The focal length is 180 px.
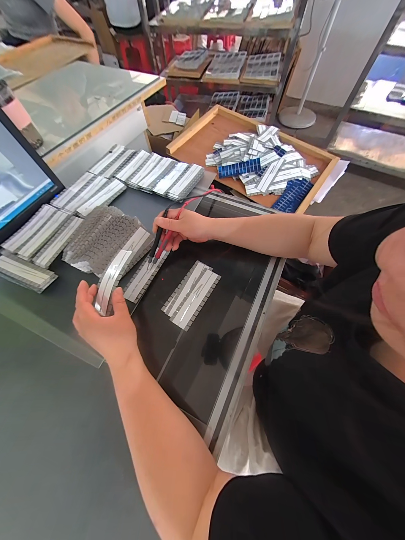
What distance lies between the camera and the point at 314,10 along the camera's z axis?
1.293 meters

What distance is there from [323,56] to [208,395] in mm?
2672

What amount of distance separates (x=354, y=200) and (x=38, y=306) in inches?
81.84

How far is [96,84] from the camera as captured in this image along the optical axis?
1.018 metres

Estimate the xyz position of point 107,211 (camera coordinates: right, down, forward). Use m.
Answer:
(-0.214, -0.132, 0.405)

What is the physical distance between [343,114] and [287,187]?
150.6 centimetres

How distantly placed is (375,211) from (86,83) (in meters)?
1.578

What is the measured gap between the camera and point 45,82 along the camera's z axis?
43.41 inches

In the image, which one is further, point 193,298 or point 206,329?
point 206,329

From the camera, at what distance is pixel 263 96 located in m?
1.926

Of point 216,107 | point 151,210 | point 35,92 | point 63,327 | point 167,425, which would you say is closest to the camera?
point 167,425

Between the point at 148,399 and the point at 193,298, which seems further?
the point at 193,298

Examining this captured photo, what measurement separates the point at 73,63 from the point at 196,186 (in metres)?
1.197

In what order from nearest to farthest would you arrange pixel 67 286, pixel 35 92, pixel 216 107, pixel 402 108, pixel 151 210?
pixel 67 286, pixel 151 210, pixel 216 107, pixel 35 92, pixel 402 108

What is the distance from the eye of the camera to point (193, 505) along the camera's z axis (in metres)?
0.180

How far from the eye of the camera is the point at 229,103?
6.752 ft

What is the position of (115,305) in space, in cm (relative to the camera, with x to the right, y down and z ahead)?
(-13.9, 5.6, 28.6)

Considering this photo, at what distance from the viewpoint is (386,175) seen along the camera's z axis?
1.478 meters

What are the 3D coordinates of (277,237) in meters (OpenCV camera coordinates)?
(0.143, -0.063, 0.343)

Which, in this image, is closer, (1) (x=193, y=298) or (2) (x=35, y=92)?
(1) (x=193, y=298)

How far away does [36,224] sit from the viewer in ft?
1.354

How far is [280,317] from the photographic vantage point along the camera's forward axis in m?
0.502

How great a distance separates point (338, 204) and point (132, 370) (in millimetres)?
1925
